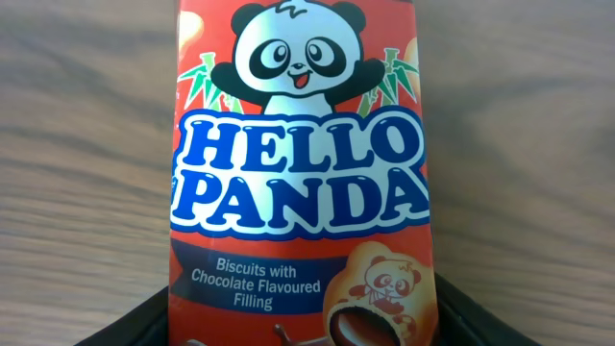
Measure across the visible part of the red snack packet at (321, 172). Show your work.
Real span ≈ 5.7 cm
Edges: (173, 172), (425, 172)
Span in pixels = 425 - 173 = 252 px
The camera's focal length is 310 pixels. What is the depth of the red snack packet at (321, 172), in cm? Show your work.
Distance from the camera = focal length × real span / span in pixels = 310 × 5.7 / 252 = 7.0 cm
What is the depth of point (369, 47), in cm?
7.4
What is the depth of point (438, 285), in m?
0.077
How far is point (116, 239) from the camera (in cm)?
13.9
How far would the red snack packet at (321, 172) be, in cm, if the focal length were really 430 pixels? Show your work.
Distance from the camera = focal length × real span / span in pixels = 430 × 5.7 / 252 = 9.7 cm
